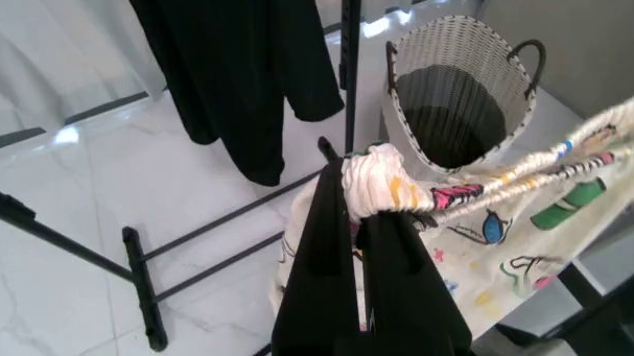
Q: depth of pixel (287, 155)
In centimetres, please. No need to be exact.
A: Its depth is about 125 cm.
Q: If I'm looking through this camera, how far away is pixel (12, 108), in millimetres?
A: 1238 mm from the camera.
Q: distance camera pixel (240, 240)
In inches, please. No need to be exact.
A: Estimated at 42 in.
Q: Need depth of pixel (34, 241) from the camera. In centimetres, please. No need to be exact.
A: That's 110 cm.
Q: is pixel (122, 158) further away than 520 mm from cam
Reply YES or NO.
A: YES.
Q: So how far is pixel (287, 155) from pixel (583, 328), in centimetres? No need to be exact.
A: Around 96 cm.
